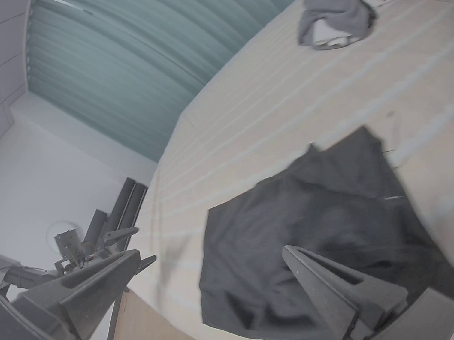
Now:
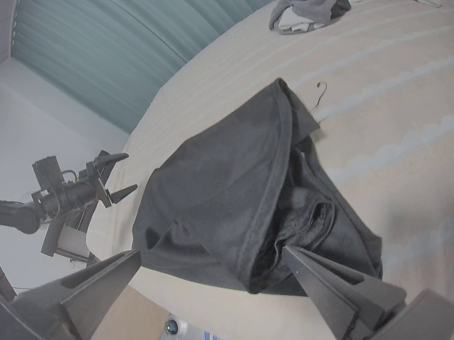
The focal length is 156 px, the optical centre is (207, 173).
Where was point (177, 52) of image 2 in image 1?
[193, 75]
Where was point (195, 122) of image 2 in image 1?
[246, 155]
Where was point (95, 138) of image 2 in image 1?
[121, 167]
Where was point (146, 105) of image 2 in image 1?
[168, 131]
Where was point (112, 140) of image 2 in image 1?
[139, 169]
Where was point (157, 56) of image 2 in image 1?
[174, 82]
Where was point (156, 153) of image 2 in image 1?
[201, 189]
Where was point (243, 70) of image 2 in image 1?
[289, 93]
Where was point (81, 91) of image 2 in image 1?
[103, 123]
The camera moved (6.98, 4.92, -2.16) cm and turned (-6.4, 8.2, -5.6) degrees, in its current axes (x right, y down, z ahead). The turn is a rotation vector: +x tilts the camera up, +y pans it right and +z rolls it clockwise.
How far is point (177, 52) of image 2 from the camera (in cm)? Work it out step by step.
Match in image 1: (193, 75)
Lens distortion: too large to triangulate
Depth by eye ~ 127.3 cm
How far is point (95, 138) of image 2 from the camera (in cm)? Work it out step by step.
Match in image 1: (121, 167)
Lens distortion: too large to triangulate
Depth by eye ~ 201.5 cm
